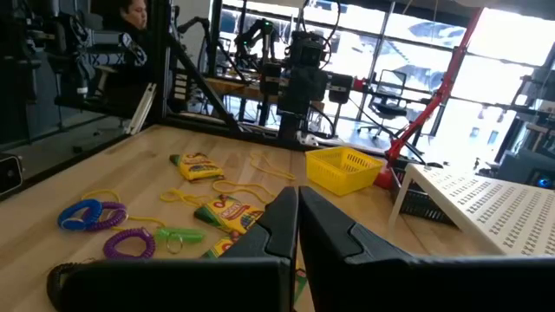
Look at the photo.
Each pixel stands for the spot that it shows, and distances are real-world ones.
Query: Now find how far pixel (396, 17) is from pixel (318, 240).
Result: 455.9 centimeters
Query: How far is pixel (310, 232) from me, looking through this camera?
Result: 8.7 centimeters
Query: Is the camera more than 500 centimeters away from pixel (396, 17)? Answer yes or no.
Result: no
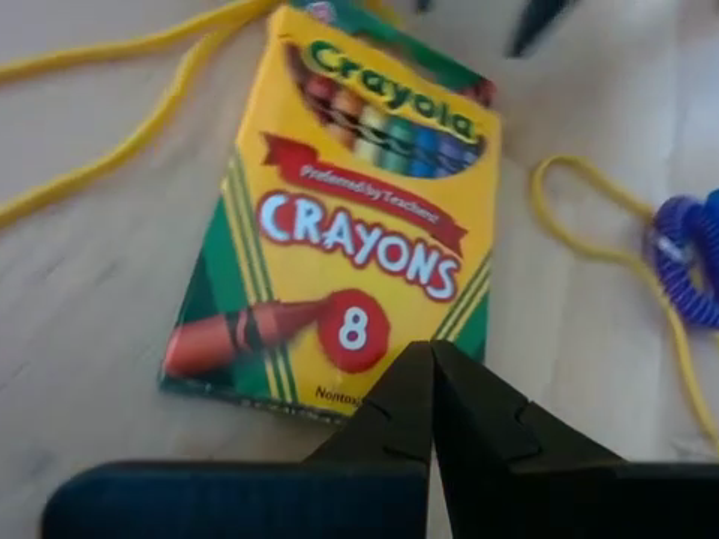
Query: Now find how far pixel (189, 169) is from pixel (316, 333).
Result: 4.1 centimeters
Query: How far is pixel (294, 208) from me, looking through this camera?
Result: 9.8 centimeters
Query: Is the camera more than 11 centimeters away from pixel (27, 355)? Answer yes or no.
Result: no
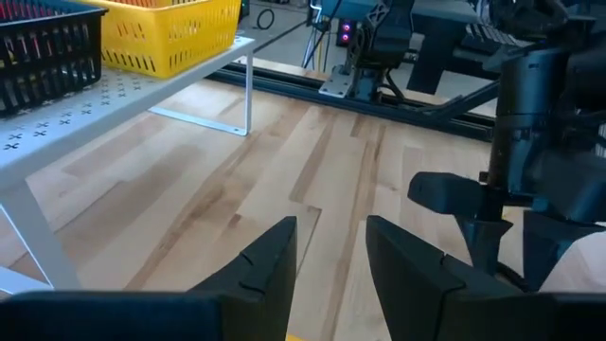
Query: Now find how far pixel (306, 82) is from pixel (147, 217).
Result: 41.1 centimeters
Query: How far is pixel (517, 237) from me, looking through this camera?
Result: 34.8 centimeters
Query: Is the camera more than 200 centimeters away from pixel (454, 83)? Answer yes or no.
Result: no
